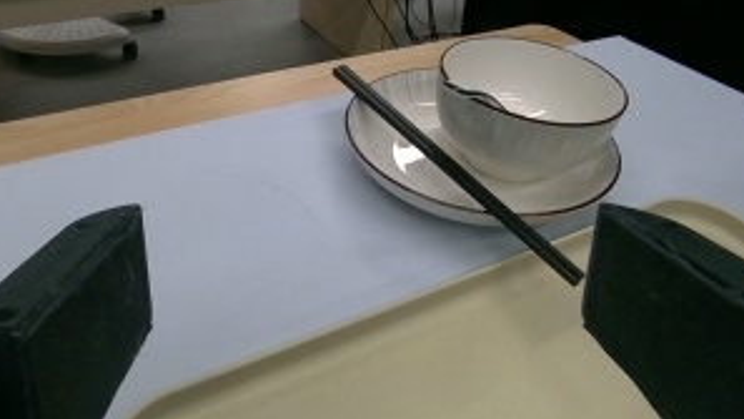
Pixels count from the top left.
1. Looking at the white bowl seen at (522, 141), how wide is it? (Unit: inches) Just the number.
4
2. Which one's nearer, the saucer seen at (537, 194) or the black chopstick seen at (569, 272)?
black chopstick
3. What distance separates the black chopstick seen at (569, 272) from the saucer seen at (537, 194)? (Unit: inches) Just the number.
4
